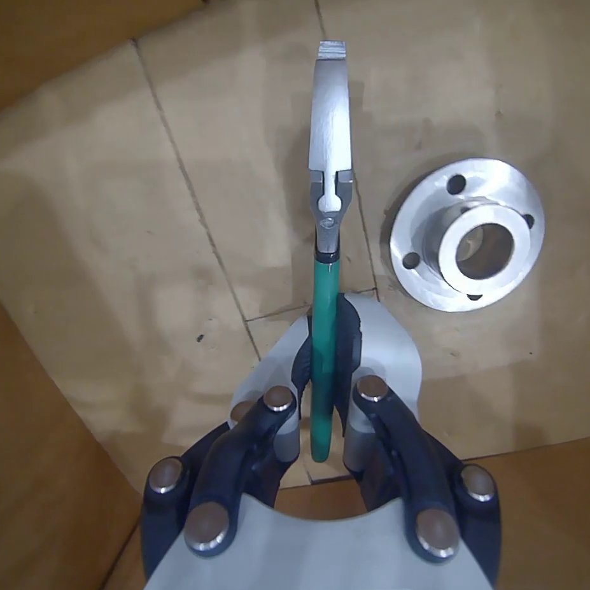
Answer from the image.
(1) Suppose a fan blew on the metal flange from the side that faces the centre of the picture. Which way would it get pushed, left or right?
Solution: right
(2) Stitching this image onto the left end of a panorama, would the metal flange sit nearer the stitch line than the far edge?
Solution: yes
